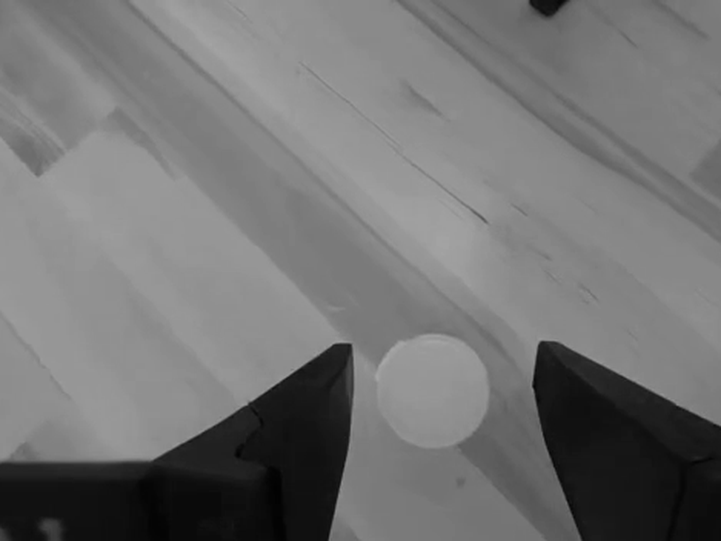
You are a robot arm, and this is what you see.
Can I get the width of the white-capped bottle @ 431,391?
26 mm.
